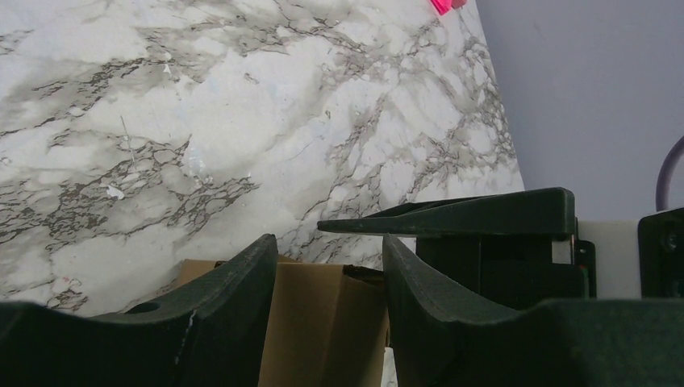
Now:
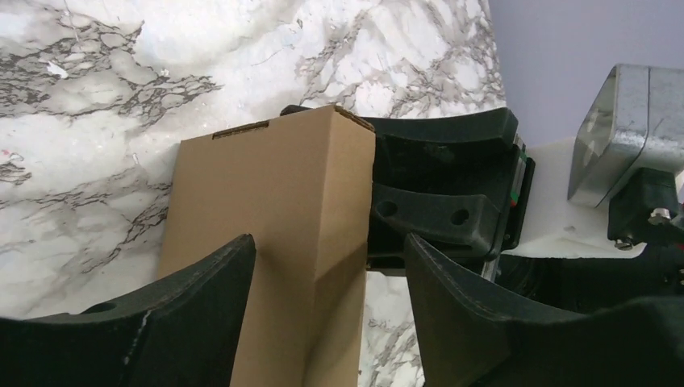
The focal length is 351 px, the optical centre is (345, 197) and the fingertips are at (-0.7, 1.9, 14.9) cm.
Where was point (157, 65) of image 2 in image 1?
[202, 174]
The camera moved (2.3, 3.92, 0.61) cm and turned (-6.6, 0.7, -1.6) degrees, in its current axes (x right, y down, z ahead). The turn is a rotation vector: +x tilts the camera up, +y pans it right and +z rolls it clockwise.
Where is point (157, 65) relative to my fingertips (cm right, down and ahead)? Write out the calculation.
In image 1: (202, 174)
Lens distortion: small
Without the rotation = (202, 174) rotated by (6.6, -0.7, 1.6) degrees = (196, 129)
Disparity in y = 129 - 65 = 64 px
Pixels from centre = 129 - 197 = -68 px
Depth = (focal length × move down - pixels from centre × move ahead) / disparity = (351 × 3.92 - (-68) × 0.61) / 64 = (1375.92 - (-41.48)) / 64 = 1417.4 / 64 = 22.1 cm
Right of the camera ≈ -11.9 cm
Down from the camera ≈ -8.5 cm
From the fingertips = (right, down, depth) - fingertips = (-11.9, -8.5, 22.1) - (-0.7, 1.9, 14.9) = (-11.2, -10.4, 7.2) cm
Is that point where the fingertips would close? no
